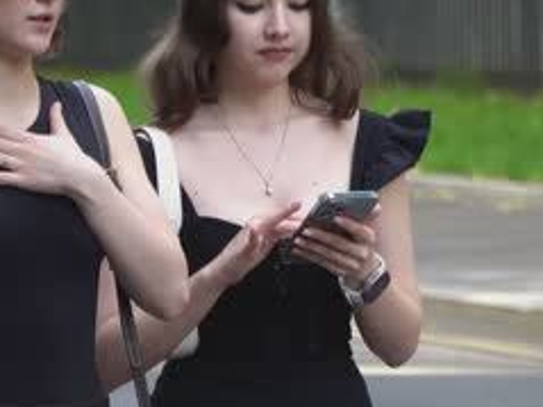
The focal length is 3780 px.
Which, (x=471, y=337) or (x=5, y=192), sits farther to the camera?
(x=471, y=337)

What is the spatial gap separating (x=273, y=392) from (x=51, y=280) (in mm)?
598

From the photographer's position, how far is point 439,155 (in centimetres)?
2678

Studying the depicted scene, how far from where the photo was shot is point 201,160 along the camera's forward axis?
5869 mm

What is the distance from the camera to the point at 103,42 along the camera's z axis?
42.8 meters

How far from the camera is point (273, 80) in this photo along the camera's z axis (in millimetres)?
5856

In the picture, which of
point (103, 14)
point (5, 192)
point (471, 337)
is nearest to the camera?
point (5, 192)

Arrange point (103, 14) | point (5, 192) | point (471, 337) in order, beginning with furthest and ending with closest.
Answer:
1. point (103, 14)
2. point (471, 337)
3. point (5, 192)

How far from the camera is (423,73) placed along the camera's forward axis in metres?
36.4

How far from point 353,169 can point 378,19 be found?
104 ft

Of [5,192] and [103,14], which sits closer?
[5,192]

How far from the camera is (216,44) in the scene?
19.3 feet

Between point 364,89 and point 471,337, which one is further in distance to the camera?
point 471,337

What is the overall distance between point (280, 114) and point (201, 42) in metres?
0.17

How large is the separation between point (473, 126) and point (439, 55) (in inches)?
243

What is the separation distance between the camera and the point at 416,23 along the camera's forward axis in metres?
36.7

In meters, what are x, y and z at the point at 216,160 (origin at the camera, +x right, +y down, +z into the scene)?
(-0.08, -0.07, 5.86)

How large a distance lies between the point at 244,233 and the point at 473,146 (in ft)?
72.4

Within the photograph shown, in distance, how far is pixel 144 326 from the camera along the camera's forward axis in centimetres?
568

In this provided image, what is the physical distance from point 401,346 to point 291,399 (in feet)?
0.77

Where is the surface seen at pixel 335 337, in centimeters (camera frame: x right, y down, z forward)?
(10, 21, 580)

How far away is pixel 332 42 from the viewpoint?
5.94 meters

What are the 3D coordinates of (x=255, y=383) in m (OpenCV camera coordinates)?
(-0.02, 0.27, 5.75)
